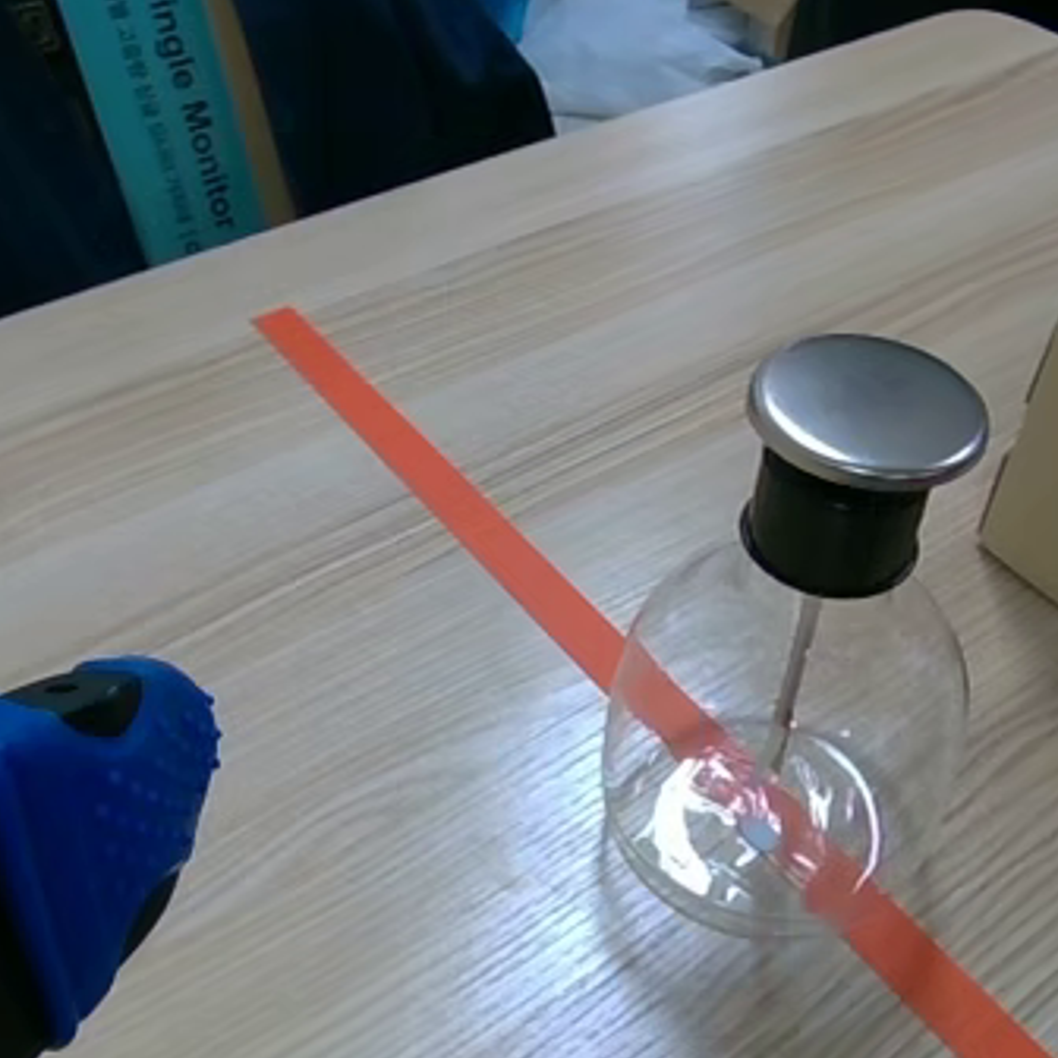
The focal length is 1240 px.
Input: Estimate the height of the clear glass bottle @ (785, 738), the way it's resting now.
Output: In this pose, the height of the clear glass bottle @ (785, 738) is 15.4 centimeters.
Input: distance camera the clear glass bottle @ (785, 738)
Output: Measured from the camera, the clear glass bottle @ (785, 738) is 29.4 centimeters away.
